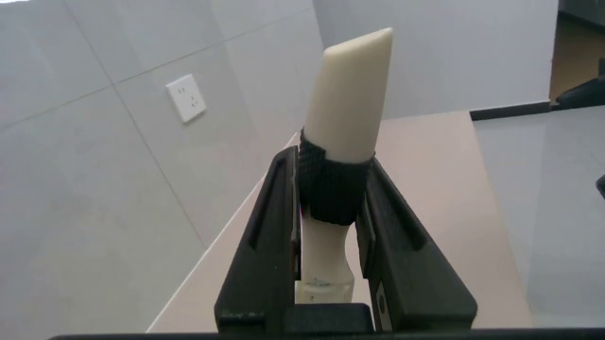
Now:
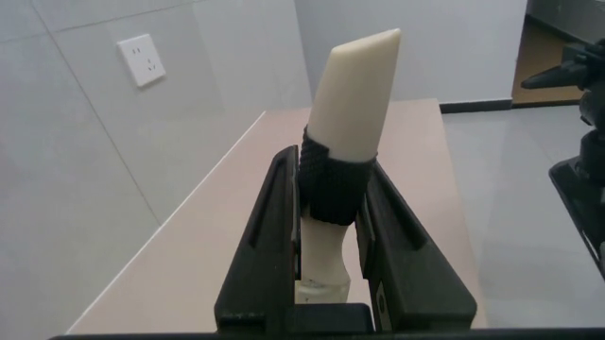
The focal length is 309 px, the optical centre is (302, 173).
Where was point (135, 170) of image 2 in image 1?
[183, 198]
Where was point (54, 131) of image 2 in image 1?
[117, 169]
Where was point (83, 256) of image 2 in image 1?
[142, 279]
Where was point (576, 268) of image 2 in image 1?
out of view
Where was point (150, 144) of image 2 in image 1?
[195, 173]
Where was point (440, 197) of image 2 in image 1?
[477, 213]
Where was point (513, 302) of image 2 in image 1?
[568, 319]
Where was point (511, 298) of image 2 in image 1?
[566, 315]
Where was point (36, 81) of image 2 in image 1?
[103, 127]
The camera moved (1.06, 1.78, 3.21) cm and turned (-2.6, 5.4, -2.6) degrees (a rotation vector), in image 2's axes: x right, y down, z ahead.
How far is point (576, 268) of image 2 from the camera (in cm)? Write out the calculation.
In image 1: out of view, so can't triangulate
Depth by eye: about 139.7 cm
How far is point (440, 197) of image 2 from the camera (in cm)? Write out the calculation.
In image 1: (477, 213)
Lens distortion: small
Without the rotation = (477, 213) rotated by (2.6, -5.4, 2.6) degrees = (438, 204)
Parallax in y = 204 - 197 = 7 px, too small to triangulate
Depth by eye: about 62.4 cm
